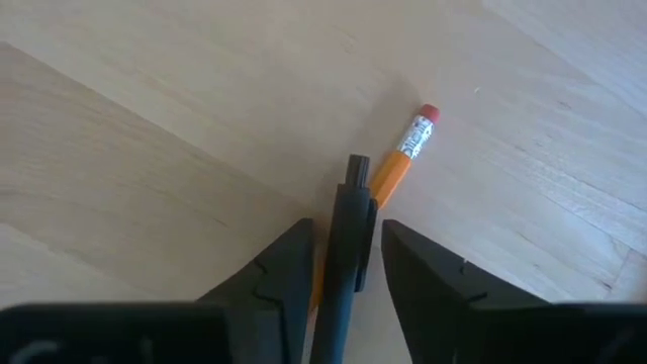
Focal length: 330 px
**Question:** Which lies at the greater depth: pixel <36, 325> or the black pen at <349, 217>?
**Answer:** the black pen at <349, 217>

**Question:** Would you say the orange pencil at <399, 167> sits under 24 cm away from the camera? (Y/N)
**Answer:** Y

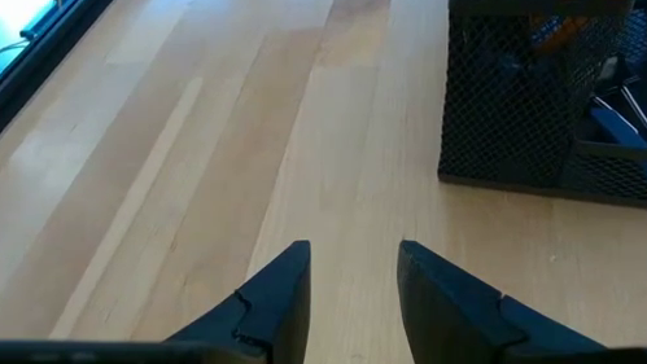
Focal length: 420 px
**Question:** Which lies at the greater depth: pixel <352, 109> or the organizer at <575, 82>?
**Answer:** pixel <352, 109>

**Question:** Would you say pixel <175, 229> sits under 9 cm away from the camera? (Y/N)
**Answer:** N

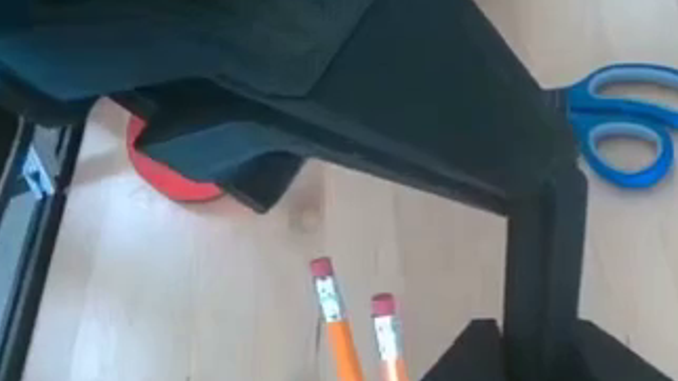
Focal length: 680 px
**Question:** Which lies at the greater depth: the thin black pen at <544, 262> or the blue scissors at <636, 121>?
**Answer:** the blue scissors

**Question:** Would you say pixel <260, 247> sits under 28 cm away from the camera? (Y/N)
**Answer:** N

